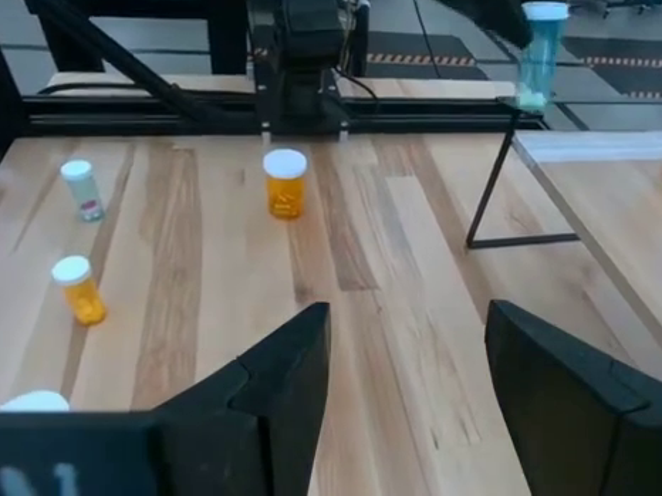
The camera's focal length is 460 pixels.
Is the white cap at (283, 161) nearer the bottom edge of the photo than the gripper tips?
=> no
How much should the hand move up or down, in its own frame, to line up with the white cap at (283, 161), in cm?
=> 3.6 centimeters down
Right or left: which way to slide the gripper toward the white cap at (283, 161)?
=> left
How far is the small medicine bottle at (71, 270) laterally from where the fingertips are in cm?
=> 24.3 centimeters to the left
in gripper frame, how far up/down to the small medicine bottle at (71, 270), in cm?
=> 9.1 centimeters down
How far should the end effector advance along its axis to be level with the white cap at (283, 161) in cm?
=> 39.4 centimeters
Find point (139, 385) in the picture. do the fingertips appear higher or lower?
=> higher
